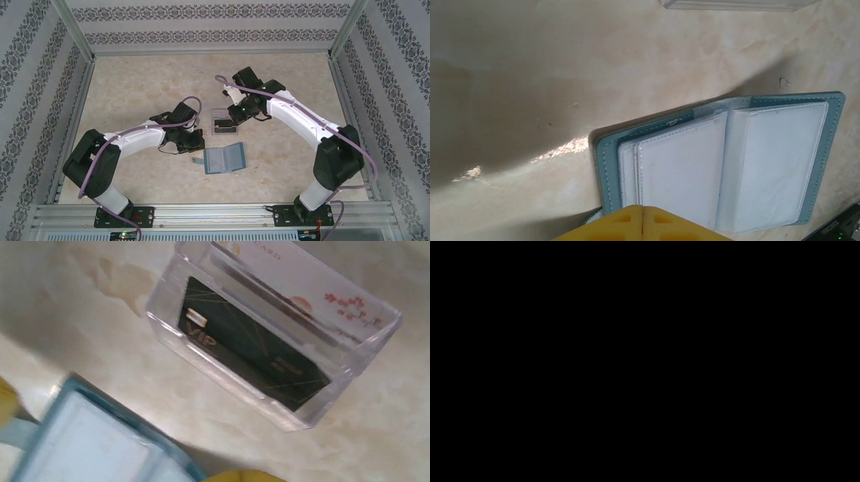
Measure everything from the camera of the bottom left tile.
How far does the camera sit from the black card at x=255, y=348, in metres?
0.186 m
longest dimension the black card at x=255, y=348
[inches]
3.3 in
